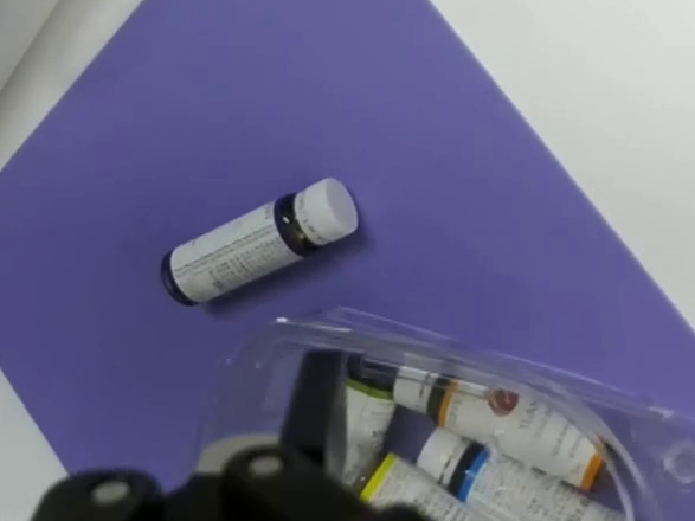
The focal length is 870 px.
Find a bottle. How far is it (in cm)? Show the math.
Pixel: (308, 219)
Edge pixels: (244, 214), (272, 272)
Size in pixels = √((272 − 244)² + (272 − 214)²) = 64 px
Actual size ≈ 2.4 cm
Distance = focal length × actual size ÷ size in pixels = 870 × 2.4 ÷ 64 = 32.6 cm
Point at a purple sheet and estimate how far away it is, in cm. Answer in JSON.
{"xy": [282, 77], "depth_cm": 33.8}
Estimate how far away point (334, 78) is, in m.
0.330
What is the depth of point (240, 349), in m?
0.359
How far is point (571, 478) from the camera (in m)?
0.297
